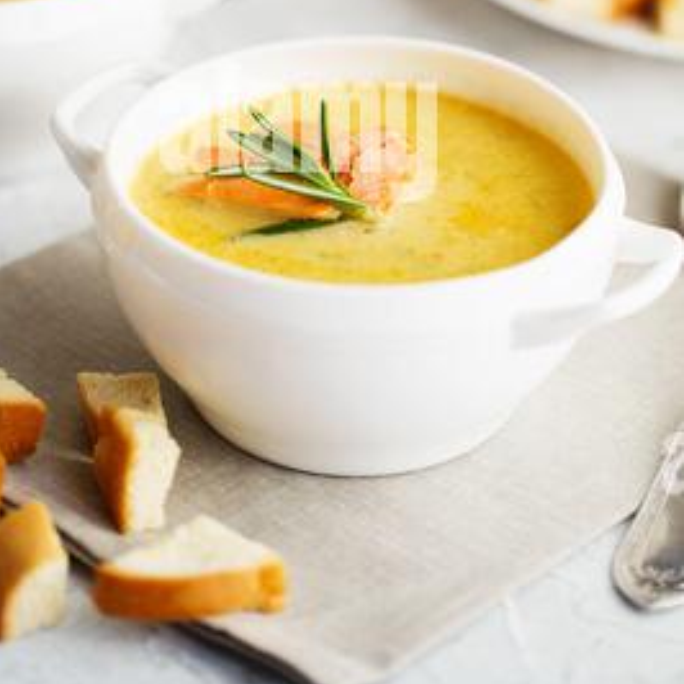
What distance is the toasted bread crouton at column 194, row 577 from the camera at?

It's roughly 68.3cm from the lens.

How far off is the soup bowl rim at column 340, row 289 from whoever took this picture?

The camera is 69.5cm from the soup bowl rim at column 340, row 289.

I want to know how far the soup bowl rim at column 340, row 289 is from the toasted bread crouton at column 194, row 577.

Roughly 7.1cm.

Give me the range from the camera to the creamy yellow soup at column 415, row 240.

Roughly 73.1cm.

Give me the range from the camera to the spot at column 623, row 471.

I'd say 73.9cm.

Quick one: depth of the spot at column 340, row 75?

I'd estimate 79.6cm.

For this image, determine the depth of the spot at column 150, row 165.

Approximately 76.4cm.

